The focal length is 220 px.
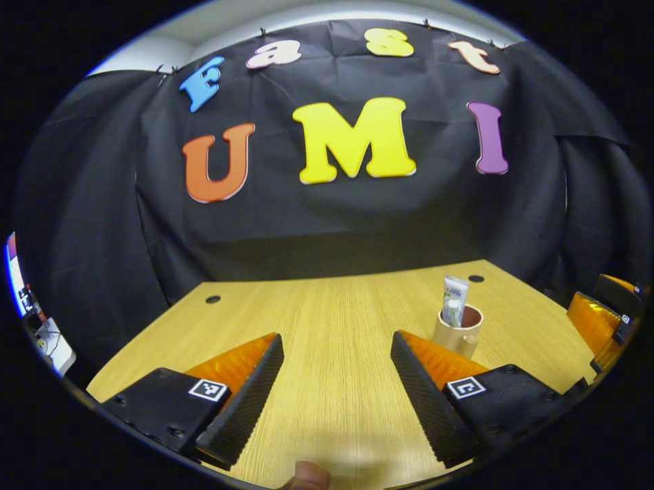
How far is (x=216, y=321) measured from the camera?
385 millimetres

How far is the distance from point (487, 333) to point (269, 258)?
0.512 metres

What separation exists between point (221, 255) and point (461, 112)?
77.5cm

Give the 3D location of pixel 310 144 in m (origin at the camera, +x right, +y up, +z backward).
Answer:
(-0.039, 0.261, -0.449)

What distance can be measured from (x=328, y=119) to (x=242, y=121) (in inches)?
8.44

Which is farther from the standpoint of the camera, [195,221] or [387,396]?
[195,221]

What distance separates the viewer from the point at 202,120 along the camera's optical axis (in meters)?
0.421

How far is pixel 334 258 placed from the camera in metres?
0.533

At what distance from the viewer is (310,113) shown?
0.421m

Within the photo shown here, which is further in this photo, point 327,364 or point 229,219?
point 229,219

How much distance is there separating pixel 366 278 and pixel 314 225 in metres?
0.194

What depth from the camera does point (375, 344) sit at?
30.4 cm

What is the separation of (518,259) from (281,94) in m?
0.859

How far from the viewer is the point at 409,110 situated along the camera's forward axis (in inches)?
16.28

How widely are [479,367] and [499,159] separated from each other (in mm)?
613

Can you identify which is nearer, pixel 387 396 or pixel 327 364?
pixel 387 396

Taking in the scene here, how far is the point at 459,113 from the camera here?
1.263ft

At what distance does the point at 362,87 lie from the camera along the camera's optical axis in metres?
0.390

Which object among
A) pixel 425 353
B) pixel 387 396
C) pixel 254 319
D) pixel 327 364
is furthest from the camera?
pixel 254 319

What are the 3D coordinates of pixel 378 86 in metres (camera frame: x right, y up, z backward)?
(0.118, 0.446, -0.389)

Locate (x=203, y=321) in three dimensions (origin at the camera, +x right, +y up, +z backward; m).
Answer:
(-0.265, -0.182, -0.383)

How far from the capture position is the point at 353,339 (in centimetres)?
32.2

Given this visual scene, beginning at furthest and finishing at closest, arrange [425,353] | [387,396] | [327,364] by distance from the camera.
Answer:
[327,364], [387,396], [425,353]
